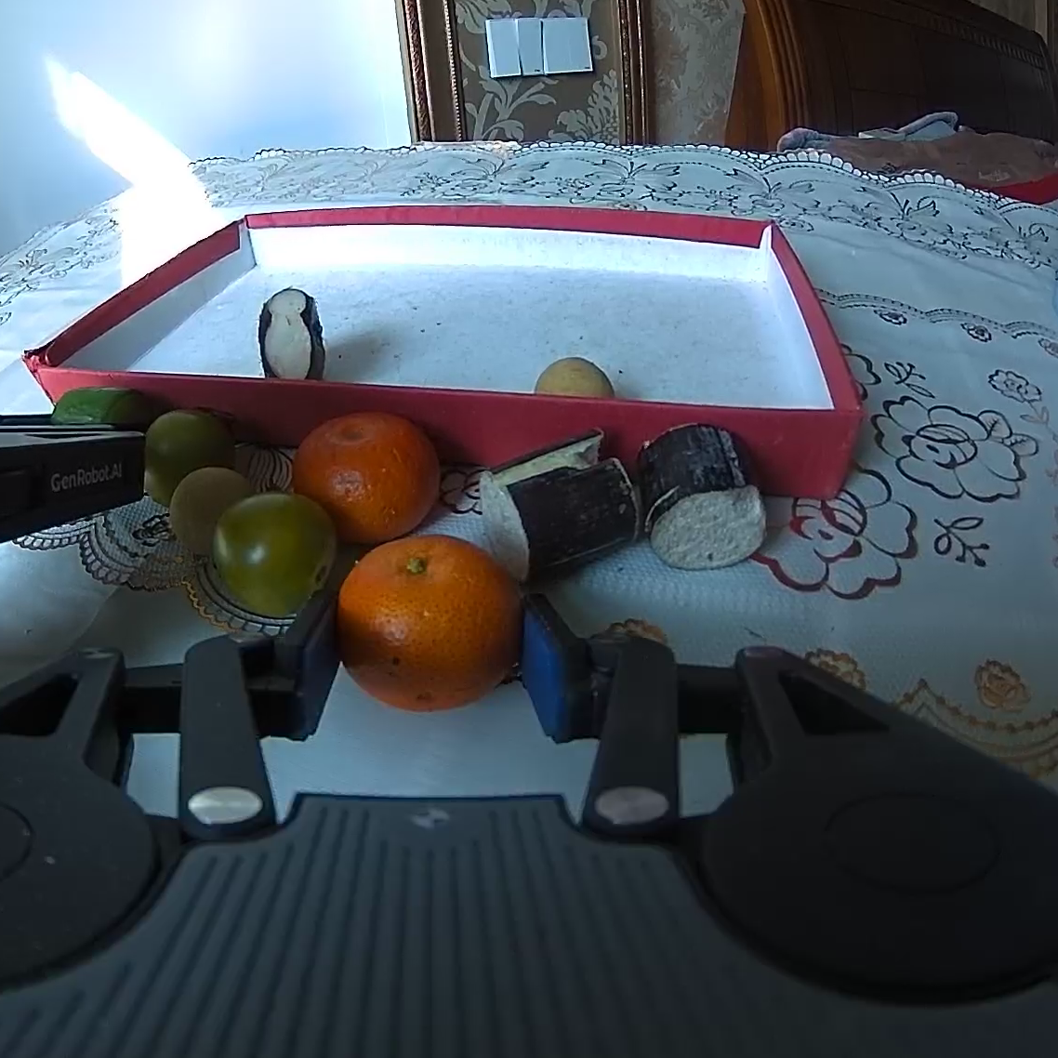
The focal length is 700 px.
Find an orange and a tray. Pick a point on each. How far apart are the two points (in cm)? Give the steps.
Orange: pixel (426, 611), depth ~ 12.4 cm
Tray: pixel (446, 309), depth ~ 33.5 cm
Difference across the image ~ 9.5 cm
Depth difference = 33.5 - 12.4 = 21.1 cm
Straight-line distance = sqrt(difference across the image**2 + depth difference**2) = sqrt(9.5**2 + 21.1**2) = 23.1 cm
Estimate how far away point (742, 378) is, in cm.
25.8
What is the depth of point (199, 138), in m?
0.87
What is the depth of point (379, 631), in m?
0.12
